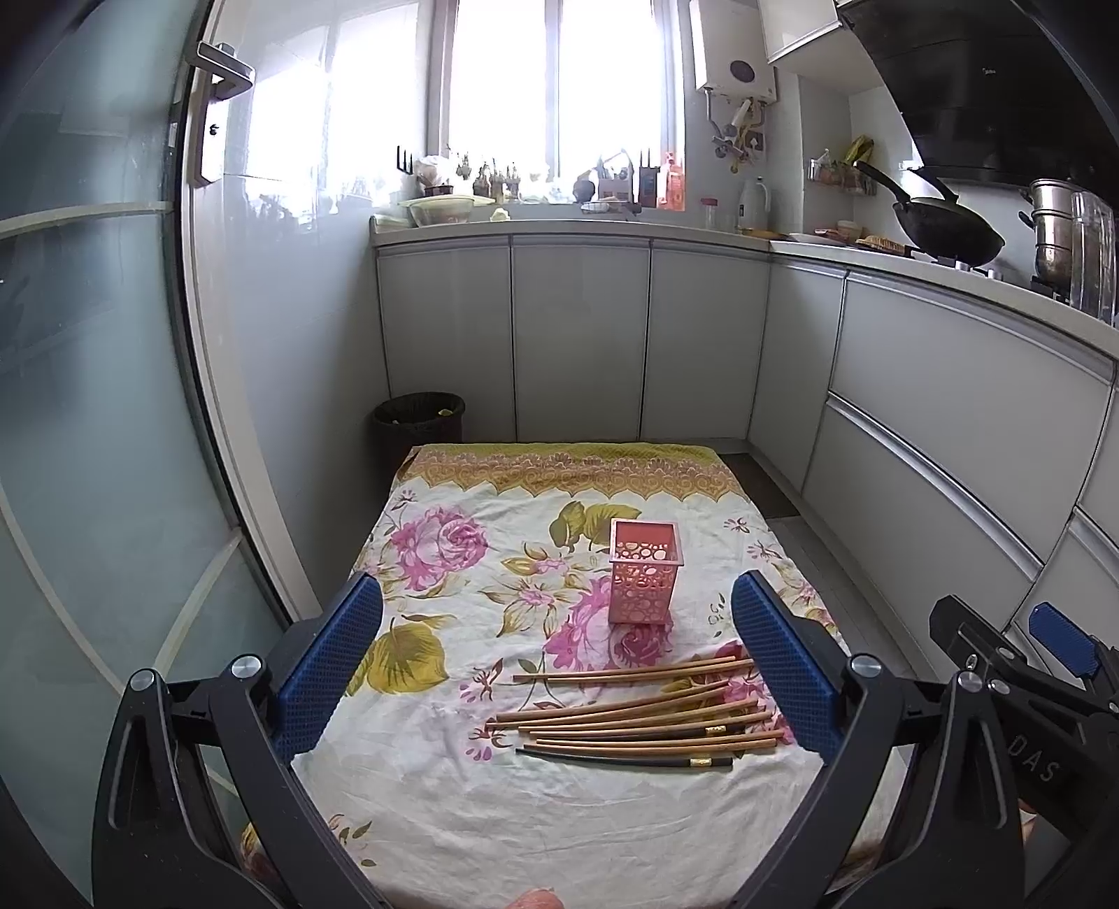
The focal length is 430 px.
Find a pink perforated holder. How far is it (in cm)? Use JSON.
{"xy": [650, 591], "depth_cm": 45.0}
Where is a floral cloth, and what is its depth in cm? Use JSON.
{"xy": [495, 585], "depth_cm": 53.1}
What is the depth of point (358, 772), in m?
0.28
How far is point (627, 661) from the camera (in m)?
0.43
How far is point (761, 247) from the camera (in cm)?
111.8
